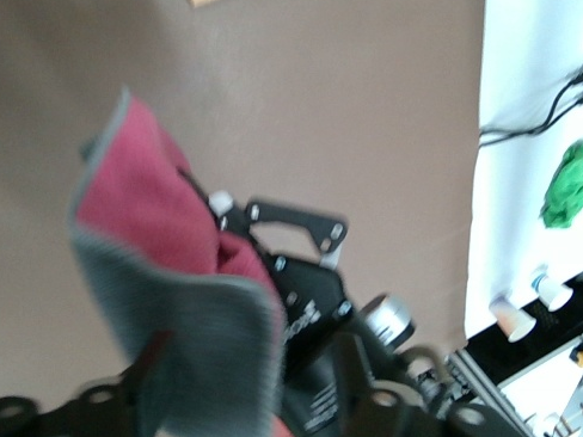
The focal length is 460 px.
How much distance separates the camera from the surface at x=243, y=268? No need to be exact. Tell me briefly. It's roughly 207mm from the lens.
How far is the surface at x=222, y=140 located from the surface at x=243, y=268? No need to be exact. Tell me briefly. I get 341mm.
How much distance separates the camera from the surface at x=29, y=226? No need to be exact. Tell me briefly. The surface at x=29, y=226 sits about 484mm away.
